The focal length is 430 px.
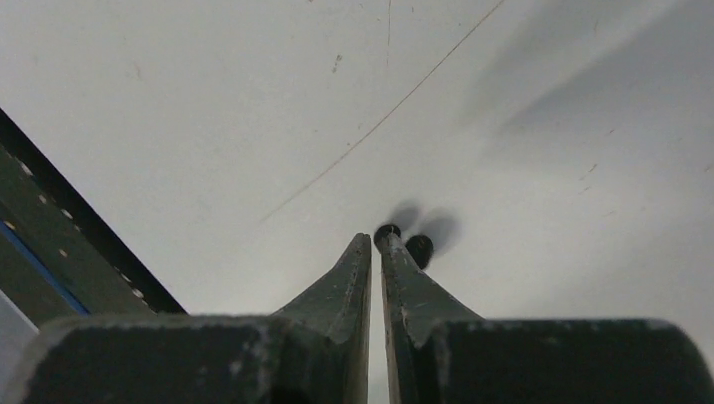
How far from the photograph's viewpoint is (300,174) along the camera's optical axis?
202mm

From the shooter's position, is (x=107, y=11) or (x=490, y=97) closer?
(x=490, y=97)

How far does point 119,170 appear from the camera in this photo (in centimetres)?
24.7

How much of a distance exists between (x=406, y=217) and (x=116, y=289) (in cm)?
21.0

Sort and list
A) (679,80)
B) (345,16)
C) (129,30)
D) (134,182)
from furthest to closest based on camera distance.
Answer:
(134,182), (129,30), (345,16), (679,80)

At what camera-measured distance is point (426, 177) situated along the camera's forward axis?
179 mm

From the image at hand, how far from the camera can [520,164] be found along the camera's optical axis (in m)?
0.162

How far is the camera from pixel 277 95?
19.1 centimetres

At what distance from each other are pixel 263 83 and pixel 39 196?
0.191 meters

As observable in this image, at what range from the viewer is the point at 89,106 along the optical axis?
23.7 cm

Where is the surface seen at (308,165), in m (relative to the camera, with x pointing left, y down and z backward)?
(0.022, -0.017, -0.198)

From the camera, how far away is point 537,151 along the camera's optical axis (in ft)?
0.518

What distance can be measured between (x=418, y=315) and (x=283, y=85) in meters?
0.138

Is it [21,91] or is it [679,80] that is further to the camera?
[21,91]

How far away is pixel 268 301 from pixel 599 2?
0.207 m

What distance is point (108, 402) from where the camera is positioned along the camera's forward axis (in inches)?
1.25

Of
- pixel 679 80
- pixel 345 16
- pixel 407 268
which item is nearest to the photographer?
pixel 407 268

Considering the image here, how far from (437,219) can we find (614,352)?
0.153 m

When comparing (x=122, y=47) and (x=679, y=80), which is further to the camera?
(x=122, y=47)

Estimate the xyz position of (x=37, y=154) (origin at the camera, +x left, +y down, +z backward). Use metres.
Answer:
(0.196, -0.029, -0.271)

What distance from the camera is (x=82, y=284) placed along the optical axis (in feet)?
0.985

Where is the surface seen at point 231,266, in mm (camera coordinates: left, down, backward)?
(69, 36, -243)

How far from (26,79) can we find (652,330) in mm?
310
